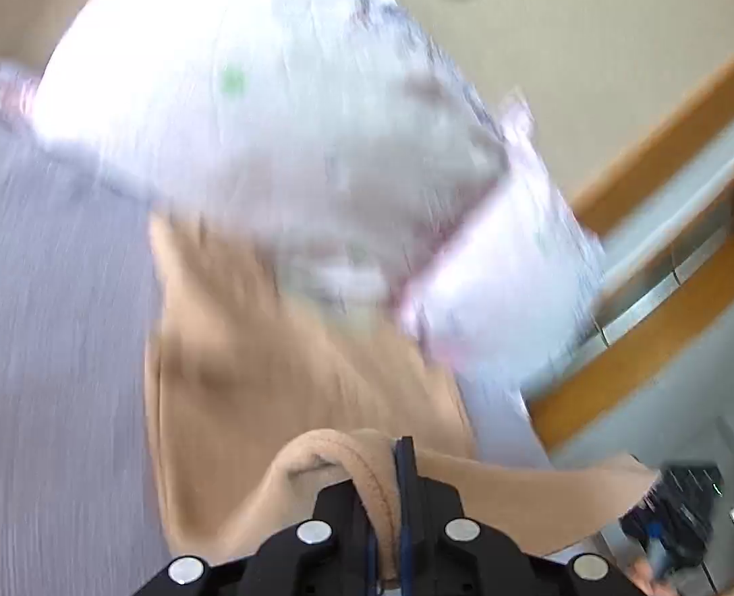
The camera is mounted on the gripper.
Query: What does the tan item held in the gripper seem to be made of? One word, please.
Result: Fabric
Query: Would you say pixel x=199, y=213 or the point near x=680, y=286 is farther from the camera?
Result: point near x=680, y=286
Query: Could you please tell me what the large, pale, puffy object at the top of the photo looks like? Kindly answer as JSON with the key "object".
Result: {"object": "pillow"}
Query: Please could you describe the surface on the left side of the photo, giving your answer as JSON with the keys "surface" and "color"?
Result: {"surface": "fabric-covered, like a bed", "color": "grayish purple"}
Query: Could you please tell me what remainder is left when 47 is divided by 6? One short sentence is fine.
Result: The remainder is 5.
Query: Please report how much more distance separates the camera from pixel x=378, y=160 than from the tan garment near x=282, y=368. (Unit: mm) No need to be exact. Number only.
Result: 119
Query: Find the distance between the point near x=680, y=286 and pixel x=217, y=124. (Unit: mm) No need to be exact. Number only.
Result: 2214
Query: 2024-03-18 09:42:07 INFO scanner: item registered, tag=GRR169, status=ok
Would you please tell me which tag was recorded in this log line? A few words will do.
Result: The tag is GRR169.
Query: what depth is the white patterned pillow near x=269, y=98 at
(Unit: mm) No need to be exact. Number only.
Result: 355
